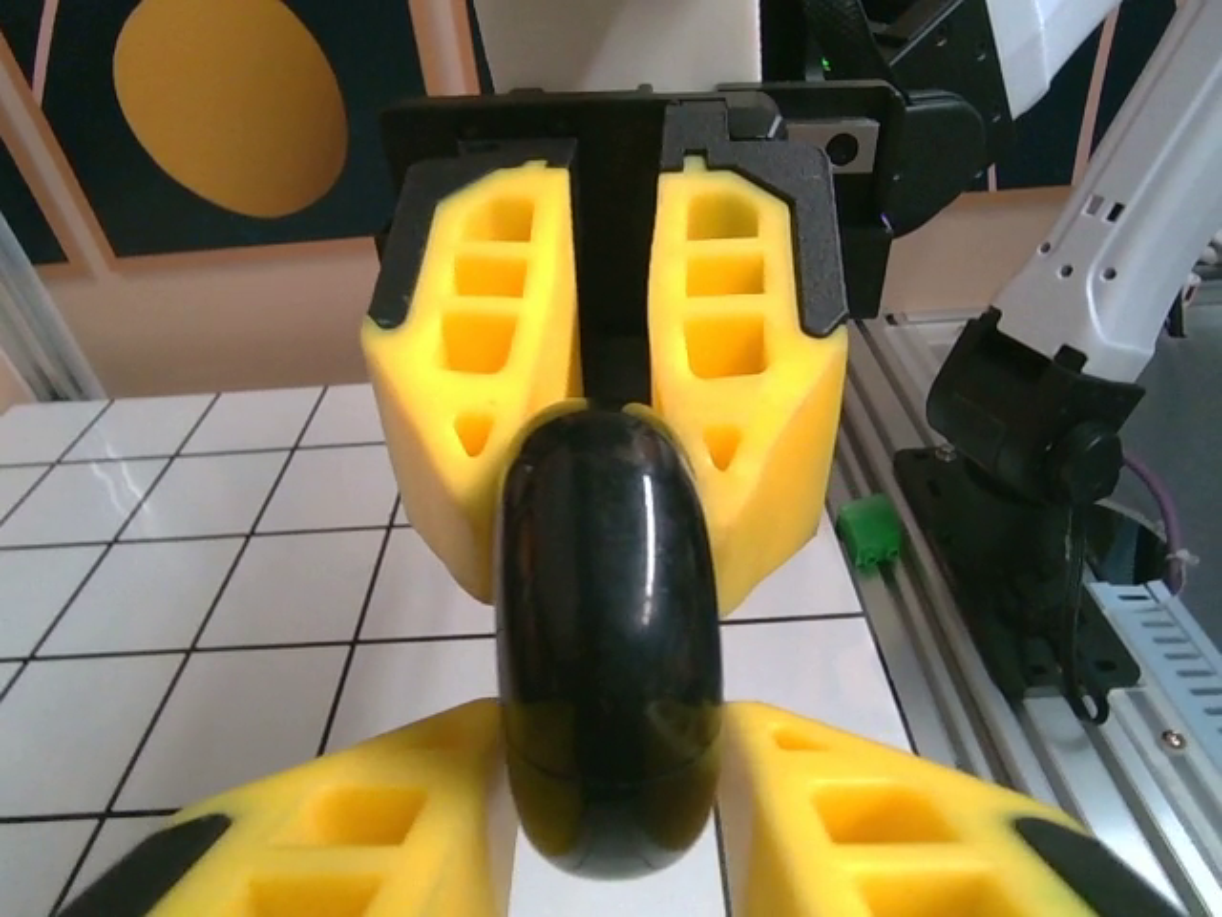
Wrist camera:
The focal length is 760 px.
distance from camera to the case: 6 cm.
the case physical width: 2 cm.
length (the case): 4 cm.
